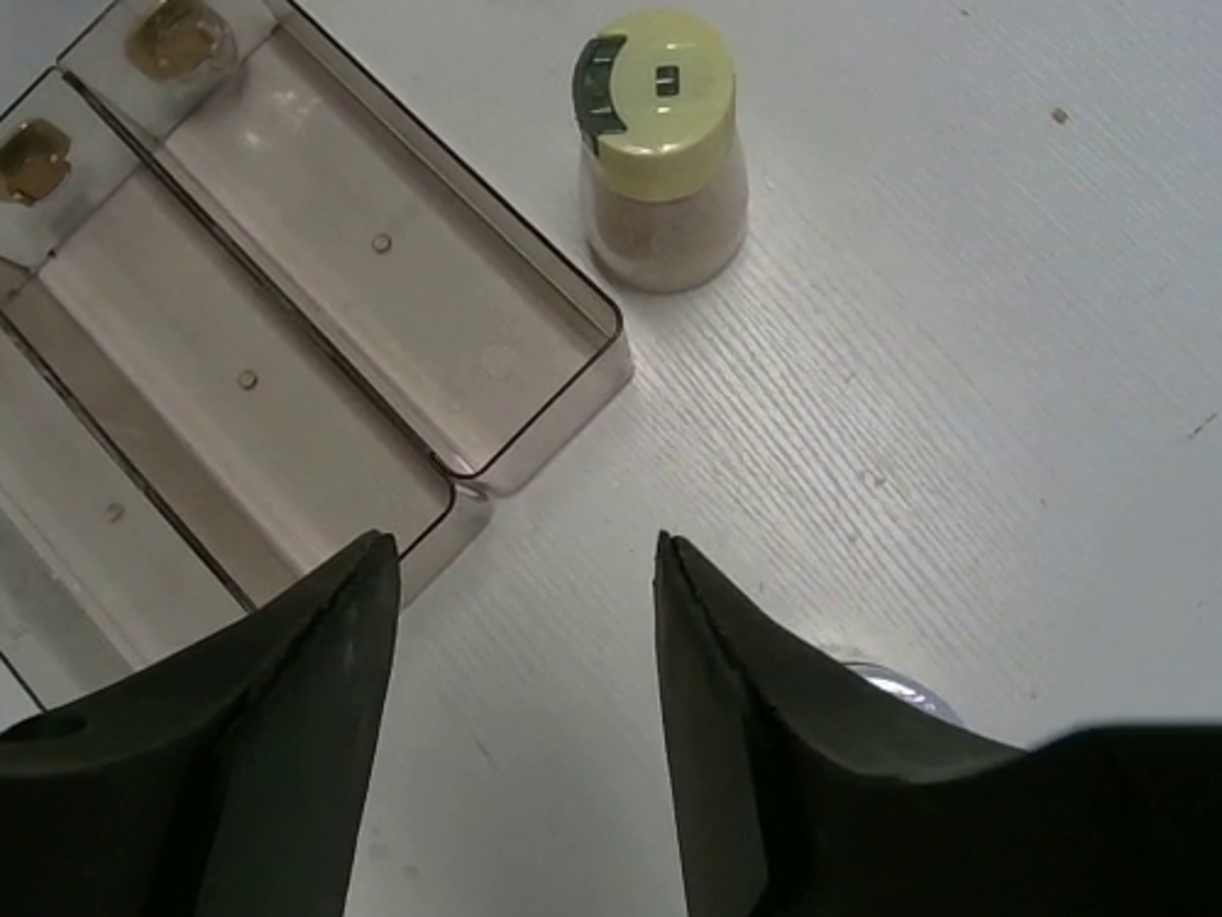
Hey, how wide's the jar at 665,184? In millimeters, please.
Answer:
about 47 mm
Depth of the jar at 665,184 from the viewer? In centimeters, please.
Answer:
about 29.0 cm
